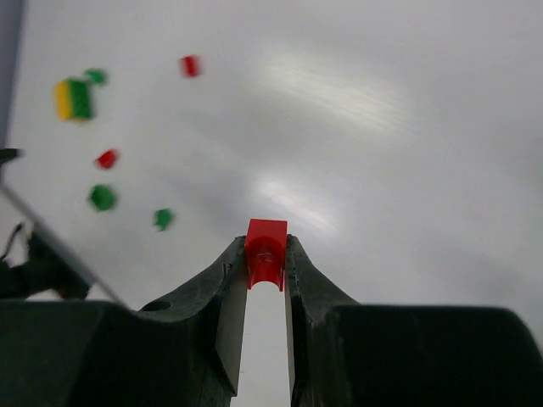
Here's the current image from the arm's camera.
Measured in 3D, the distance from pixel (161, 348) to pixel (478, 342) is 3.3 cm.
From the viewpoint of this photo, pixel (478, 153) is 29.6 cm away.
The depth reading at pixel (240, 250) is 12.3 cm.
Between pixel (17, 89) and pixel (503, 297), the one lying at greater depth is pixel (17, 89).
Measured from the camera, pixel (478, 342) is 3.3 cm away.
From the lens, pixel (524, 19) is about 27.0 cm away.
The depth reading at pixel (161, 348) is 3.6 cm.
